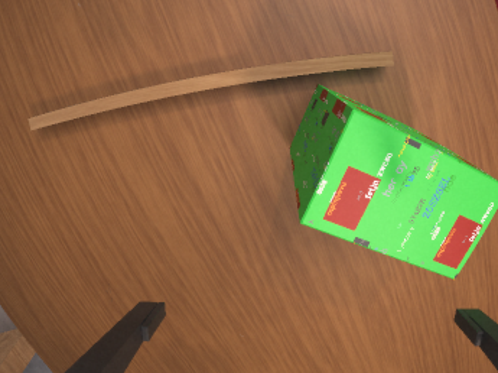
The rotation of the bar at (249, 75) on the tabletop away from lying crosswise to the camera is 10°.
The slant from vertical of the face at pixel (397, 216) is 90°.
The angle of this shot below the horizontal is 70°.
